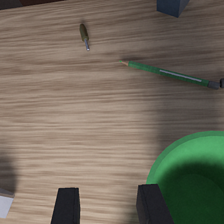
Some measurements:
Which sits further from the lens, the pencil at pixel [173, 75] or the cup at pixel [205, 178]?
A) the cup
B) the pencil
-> B) the pencil
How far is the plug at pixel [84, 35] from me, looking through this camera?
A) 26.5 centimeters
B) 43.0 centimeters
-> A) 26.5 centimeters
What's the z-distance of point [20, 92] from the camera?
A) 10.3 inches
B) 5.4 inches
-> A) 10.3 inches
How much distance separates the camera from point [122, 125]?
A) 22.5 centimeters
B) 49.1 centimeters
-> A) 22.5 centimeters
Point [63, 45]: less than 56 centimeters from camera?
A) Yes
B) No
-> A) Yes
